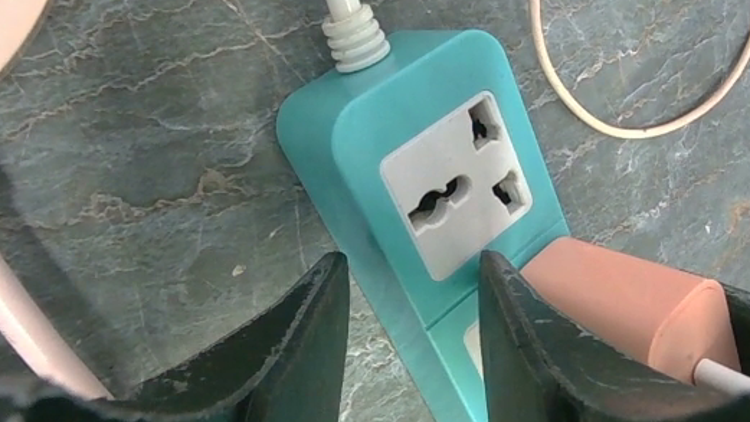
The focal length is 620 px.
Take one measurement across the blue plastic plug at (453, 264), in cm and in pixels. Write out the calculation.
Physical span ≈ 5.5 cm
Endpoints: (373, 309), (559, 205)
Span in pixels = √((559 − 373)² + (309 − 205)²) = 213 px
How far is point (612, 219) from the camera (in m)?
0.22
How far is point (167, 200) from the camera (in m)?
0.14
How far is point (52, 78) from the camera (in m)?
0.12
